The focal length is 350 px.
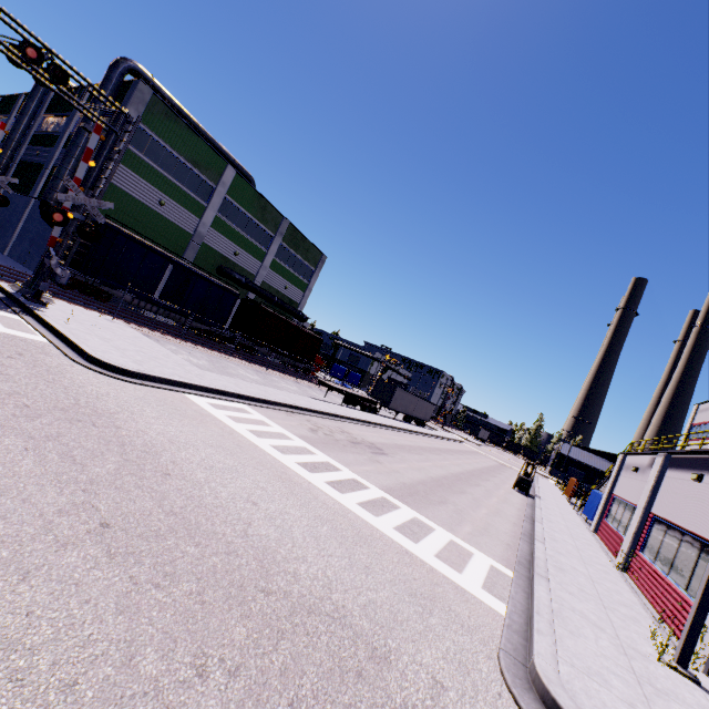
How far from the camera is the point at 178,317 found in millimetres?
26844

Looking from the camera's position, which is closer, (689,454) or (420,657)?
(420,657)

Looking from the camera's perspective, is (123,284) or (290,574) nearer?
(290,574)

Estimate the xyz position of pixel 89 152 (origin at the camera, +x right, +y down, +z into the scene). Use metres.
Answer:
(-10.65, -8.12, 14.23)

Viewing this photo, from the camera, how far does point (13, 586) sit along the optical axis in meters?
3.07

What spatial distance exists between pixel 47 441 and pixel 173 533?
2689mm

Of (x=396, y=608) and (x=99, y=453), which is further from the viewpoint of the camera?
(x=99, y=453)

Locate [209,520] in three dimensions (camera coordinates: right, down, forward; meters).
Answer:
(-2.17, 2.49, 5.32)

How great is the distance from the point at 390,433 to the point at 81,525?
76.3 ft

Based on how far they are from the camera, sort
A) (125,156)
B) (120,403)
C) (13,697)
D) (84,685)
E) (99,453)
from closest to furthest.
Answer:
(13,697), (84,685), (99,453), (120,403), (125,156)

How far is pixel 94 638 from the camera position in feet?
9.64

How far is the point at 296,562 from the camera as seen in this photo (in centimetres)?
524

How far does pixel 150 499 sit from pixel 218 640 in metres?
2.52

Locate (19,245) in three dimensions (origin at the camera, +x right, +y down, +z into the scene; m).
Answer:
(-25.35, -8.25, 26.81)

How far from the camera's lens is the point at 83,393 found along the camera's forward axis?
7.96 m

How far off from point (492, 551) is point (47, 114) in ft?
153

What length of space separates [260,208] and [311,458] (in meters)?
31.2

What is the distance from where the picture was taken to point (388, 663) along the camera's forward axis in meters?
4.09

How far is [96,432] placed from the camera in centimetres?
645

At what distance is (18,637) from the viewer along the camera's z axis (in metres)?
2.70

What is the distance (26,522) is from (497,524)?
1361 centimetres

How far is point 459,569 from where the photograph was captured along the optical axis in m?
7.55

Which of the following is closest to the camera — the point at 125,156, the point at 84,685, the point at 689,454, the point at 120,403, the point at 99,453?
the point at 84,685
